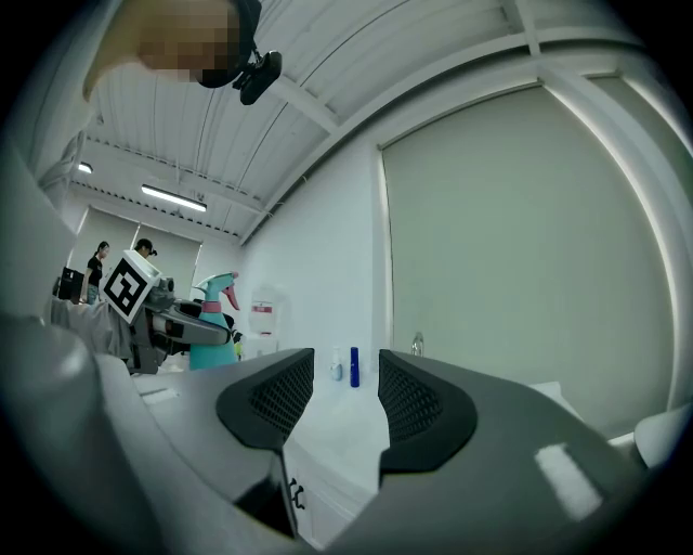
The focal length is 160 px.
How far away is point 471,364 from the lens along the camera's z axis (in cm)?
56.6

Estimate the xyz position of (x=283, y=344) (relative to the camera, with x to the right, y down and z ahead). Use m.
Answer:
(-0.576, 0.626, 1.342)

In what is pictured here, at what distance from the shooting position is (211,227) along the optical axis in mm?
3329

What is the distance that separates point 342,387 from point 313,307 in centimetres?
62.9

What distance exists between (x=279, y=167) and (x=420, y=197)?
1924 millimetres

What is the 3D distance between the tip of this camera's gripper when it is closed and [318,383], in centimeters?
70.1

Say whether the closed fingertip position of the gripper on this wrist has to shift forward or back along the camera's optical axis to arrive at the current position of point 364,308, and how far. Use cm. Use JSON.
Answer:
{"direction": "forward", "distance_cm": 73.1}

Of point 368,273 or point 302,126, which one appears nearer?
point 368,273

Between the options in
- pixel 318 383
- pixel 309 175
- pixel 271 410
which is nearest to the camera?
pixel 271 410

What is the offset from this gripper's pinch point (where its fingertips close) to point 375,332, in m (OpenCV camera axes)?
(0.145, 0.239, 0.682)

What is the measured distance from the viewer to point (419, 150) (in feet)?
3.30

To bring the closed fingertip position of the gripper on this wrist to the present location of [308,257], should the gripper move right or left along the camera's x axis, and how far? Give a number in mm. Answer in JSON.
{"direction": "left", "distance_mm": 330}

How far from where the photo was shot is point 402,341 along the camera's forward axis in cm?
82.5

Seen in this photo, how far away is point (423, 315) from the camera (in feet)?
2.57

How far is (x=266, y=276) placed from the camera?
2.04 m

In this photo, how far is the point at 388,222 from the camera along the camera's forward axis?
3.534ft

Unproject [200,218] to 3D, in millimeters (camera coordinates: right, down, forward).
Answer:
(-3402, -1291, 2934)

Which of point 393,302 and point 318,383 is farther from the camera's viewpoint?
point 393,302

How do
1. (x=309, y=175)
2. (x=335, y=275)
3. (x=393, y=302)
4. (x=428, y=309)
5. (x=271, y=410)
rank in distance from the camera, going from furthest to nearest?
(x=309, y=175) > (x=335, y=275) > (x=393, y=302) > (x=428, y=309) > (x=271, y=410)

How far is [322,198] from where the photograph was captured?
1.46 m

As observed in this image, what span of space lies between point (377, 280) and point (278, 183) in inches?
88.40

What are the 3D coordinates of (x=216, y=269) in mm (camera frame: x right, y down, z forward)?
(-3232, -116, 3390)

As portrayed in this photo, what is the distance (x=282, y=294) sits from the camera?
1.53 m

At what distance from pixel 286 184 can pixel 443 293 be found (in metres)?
2.19

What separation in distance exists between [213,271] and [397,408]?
4641 millimetres

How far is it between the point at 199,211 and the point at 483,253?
4.52 metres

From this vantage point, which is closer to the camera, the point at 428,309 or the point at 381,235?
the point at 428,309
